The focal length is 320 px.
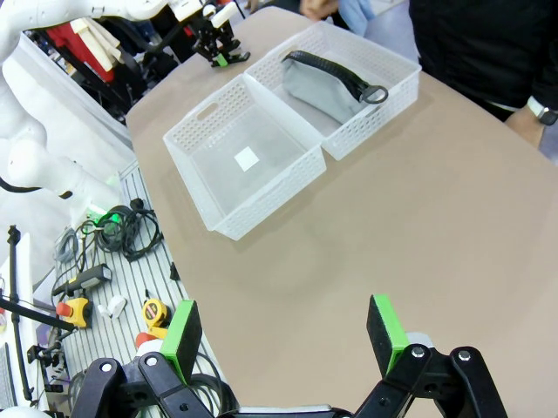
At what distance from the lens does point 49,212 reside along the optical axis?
5.513 ft

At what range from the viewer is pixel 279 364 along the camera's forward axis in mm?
405

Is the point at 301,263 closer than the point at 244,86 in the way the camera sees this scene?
Yes

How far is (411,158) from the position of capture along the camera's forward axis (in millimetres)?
462

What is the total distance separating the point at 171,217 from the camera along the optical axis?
1.999ft

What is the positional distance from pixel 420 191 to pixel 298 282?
8.77 inches

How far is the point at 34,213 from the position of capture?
5.250 feet

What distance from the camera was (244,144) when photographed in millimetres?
614

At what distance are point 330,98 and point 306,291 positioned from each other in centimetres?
33.1

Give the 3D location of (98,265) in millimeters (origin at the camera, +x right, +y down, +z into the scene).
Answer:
(-512, 139, 791)

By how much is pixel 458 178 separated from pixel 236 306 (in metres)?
0.385

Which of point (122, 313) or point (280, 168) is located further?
point (122, 313)

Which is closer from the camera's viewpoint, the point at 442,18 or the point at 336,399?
the point at 336,399

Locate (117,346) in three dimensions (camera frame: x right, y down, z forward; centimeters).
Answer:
(-41.3, 33.2, 69.0)

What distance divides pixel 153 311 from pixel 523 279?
69.4 centimetres

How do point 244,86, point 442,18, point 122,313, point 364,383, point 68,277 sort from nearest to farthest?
point 364,383
point 442,18
point 244,86
point 122,313
point 68,277

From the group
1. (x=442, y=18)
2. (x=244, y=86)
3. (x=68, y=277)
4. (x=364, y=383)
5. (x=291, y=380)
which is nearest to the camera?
(x=364, y=383)

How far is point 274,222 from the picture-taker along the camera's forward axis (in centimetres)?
50.9

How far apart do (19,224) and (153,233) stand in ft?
4.989

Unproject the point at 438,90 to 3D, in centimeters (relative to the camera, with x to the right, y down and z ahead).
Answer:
(29.0, -22.8, 49.5)

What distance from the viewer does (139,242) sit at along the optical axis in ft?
2.691

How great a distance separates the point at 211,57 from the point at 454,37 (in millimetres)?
583

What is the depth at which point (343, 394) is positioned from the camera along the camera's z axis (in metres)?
0.355
